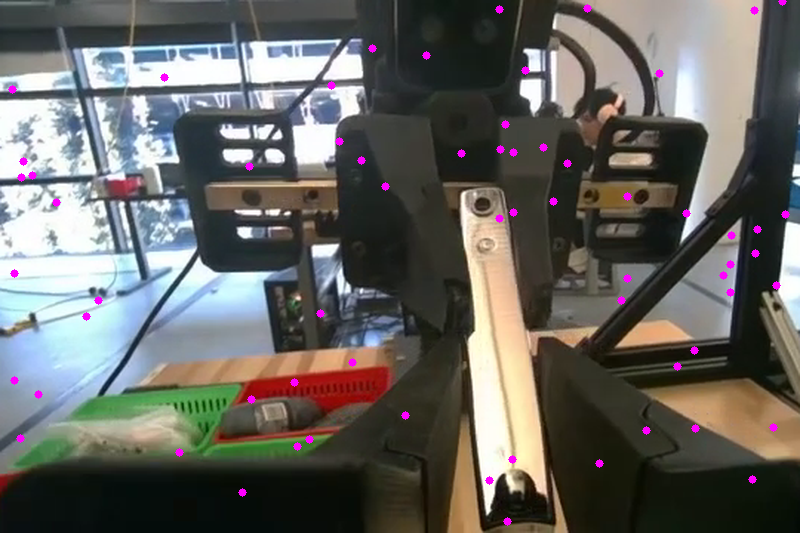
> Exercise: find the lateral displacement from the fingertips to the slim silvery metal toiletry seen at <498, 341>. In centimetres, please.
0.2 left
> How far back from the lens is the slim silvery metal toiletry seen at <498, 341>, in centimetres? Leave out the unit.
9.9
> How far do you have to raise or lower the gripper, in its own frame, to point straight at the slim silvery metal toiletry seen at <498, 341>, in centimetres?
0.8 up
